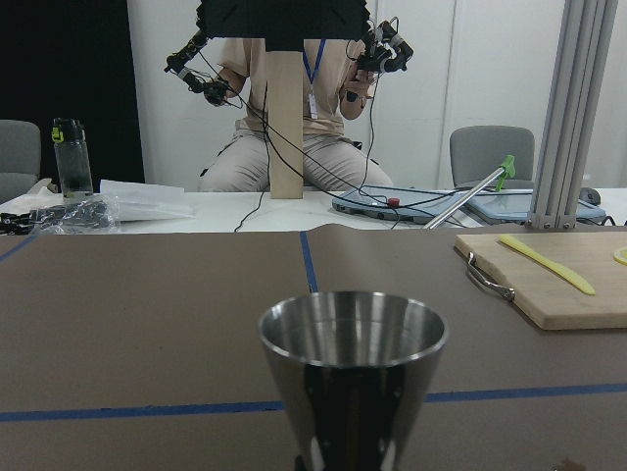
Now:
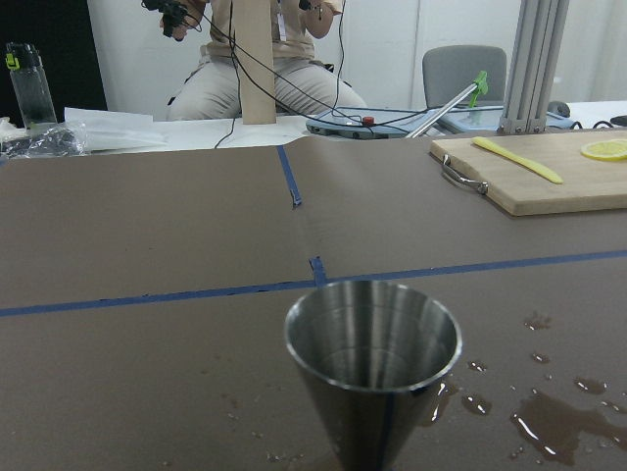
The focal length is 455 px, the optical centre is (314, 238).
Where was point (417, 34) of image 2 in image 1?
[445, 114]
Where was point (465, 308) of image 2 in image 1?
[488, 448]
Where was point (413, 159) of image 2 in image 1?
[437, 254]
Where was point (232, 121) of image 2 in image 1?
[261, 194]
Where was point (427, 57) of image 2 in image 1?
[454, 136]
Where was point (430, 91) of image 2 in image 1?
[457, 170]
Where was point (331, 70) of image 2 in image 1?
[359, 147]
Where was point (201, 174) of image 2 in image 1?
[222, 260]
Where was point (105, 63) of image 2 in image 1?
[146, 131]
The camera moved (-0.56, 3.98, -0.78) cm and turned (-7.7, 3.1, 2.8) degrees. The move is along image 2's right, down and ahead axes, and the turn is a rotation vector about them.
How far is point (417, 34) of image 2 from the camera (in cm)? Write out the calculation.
Same point in image 1: (445, 114)
Lens distortion: small
With the camera's turn undone = (445, 114) rotated by (7.7, -3.1, -2.8) degrees = (416, 42)
Parallax in y = 42 − 34 = 8 px, too small to triangulate
Depth ≈ 253.3 cm
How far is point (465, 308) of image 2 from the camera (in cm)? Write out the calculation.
Same point in image 1: (488, 448)
Lens distortion: small
With the camera's turn undone = (488, 448) rotated by (7.7, -3.1, -2.8) degrees = (461, 367)
Parallax in y = 367 − 308 = 59 px
Pixels from centre = 367 − 238 = 129 px
Depth = (focal length × move down − pixels from centre × move ahead) / parallax = (455 × 3.98 − 129 × (-0.78)) / 59 = (1810.9 − (-100.62)) / 59 = 1911.52 / 59 = 32.4 cm
